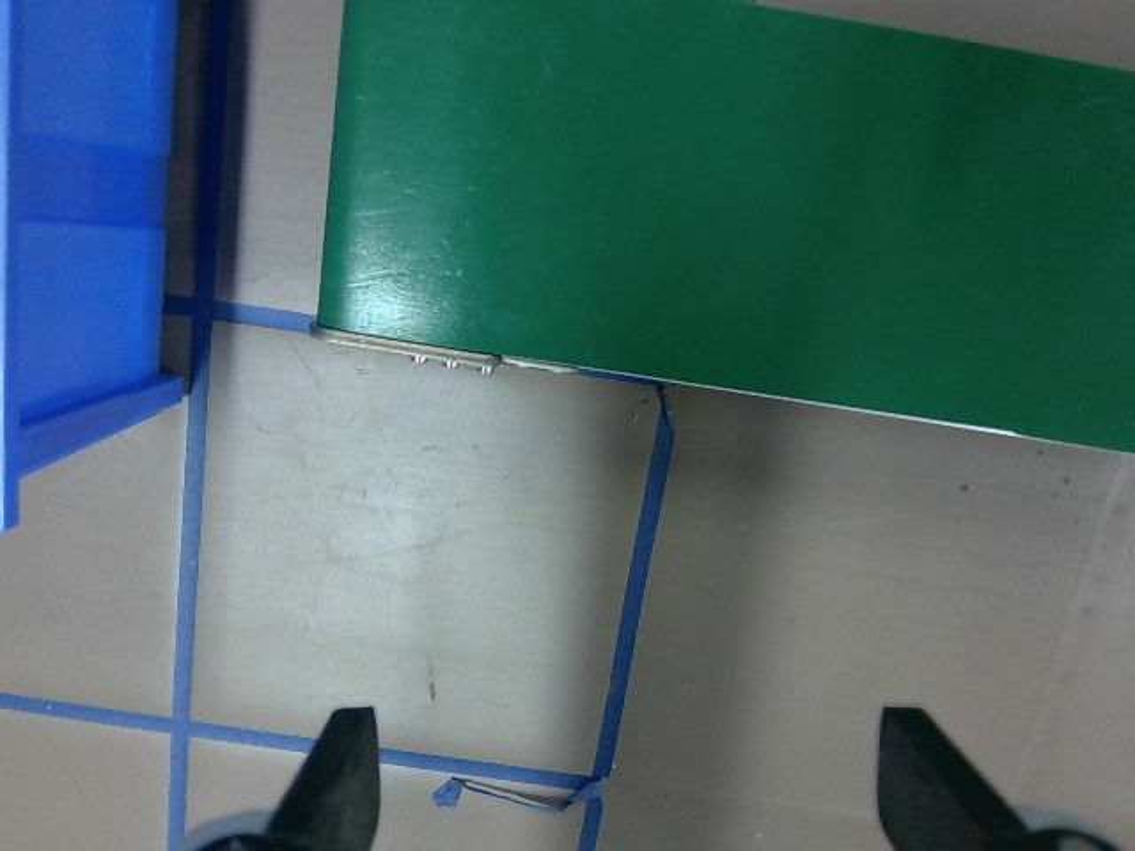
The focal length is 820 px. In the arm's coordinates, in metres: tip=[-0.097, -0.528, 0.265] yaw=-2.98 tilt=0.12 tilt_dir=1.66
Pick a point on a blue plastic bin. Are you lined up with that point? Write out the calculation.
Blue plastic bin: pixel (89, 62)
Where the gripper would land: (600, 424)
Offset right in the picture ≈ -0.198 m
Offset up in the picture ≈ 0.162 m
Picture right, in the arm's axes = (cos(yaw), sin(yaw)) = (cos(-2.98), sin(-2.98)) = (-0.987, -0.161)
Picture up, in the arm's axes = (-sin(yaw), cos(yaw)) = (0.161, -0.987)
Move = offset right · picture right + offset up · picture up = -0.198 · (-0.987, -0.161) + 0.162 · (0.161, -0.987) = (0.222, -0.128) m
Target = tip + move = (-0.097, -0.528) + (0.222, -0.128) = (0.125, -0.656) m
Length of the move = √(0.222² + (-0.128)²) = 0.256 m
Lined up (within 0.02 m)? 0.256 ≥ 0.02, so no
